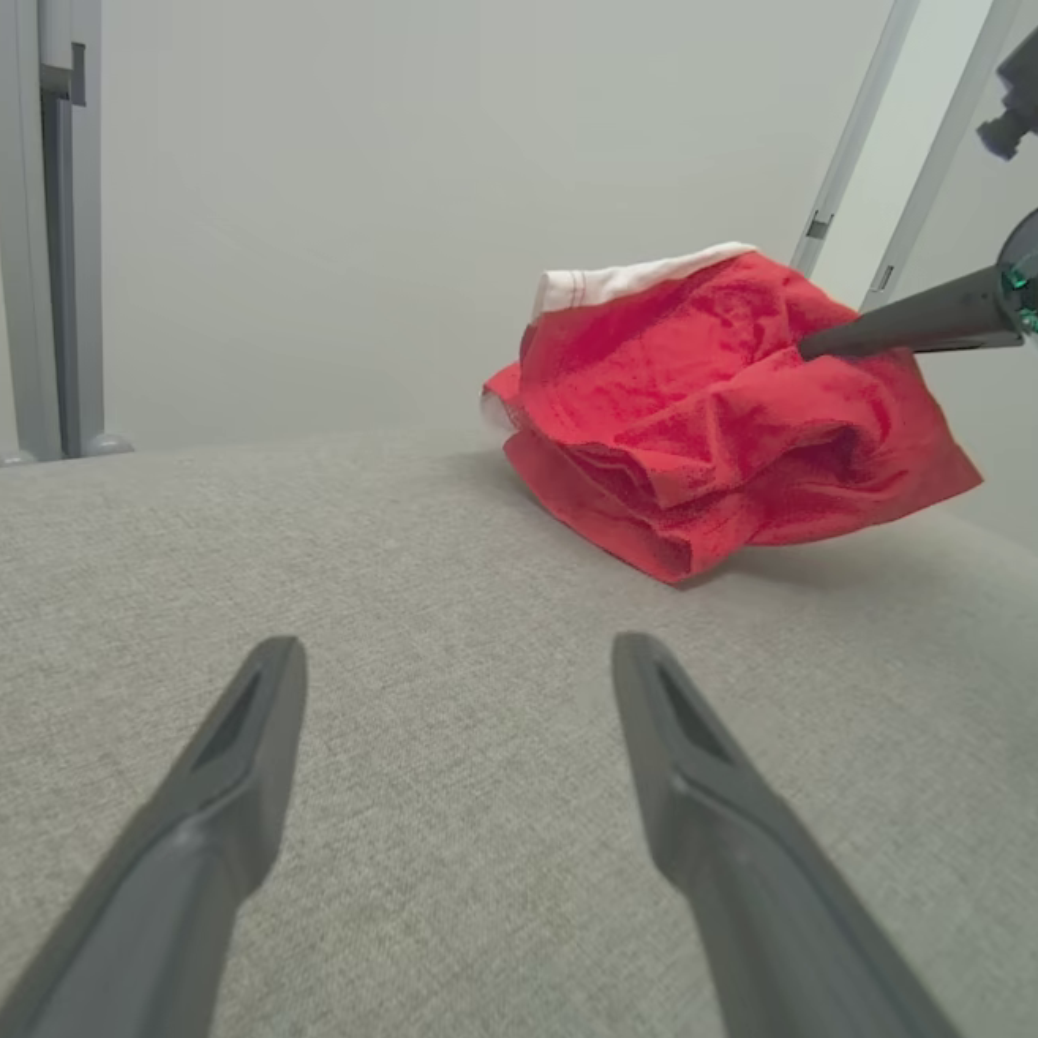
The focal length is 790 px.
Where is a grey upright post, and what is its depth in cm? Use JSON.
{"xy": [29, 221], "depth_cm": 49.3}
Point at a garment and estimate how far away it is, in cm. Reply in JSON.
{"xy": [713, 417], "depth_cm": 30.5}
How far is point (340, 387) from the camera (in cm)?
73.1
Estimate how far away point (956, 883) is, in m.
0.19
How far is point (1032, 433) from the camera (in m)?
0.83
